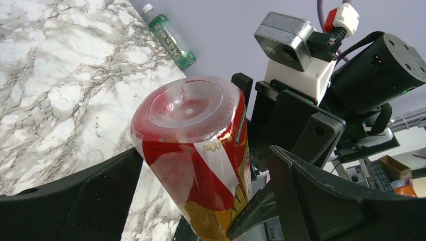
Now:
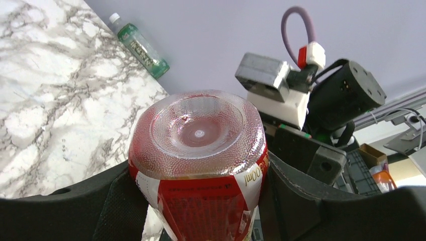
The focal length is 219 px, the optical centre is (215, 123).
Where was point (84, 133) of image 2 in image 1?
[115, 114]
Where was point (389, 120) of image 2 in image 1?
[422, 126]
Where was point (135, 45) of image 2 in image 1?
[165, 35]
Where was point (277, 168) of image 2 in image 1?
on the gripper
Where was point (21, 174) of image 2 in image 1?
[60, 144]
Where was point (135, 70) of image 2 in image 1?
[163, 59]
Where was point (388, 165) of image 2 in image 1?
[412, 180]
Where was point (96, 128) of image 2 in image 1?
[126, 110]
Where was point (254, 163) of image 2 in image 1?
moved
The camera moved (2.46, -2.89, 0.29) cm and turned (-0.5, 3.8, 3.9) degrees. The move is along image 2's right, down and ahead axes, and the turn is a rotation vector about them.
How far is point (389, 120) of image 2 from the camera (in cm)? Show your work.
In image 1: (422, 126)
Lens distortion: small
Without the rotation = (422, 126) rotated by (0.5, -3.8, -3.9) degrees = (396, 111)
Shift in y = 111 - 120 = -9 px, too small to triangulate
Estimated depth ≈ 69.1 cm
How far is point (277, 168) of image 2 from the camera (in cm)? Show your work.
In image 1: it moves with the camera, so can't triangulate
Estimated depth ≈ 9.9 cm
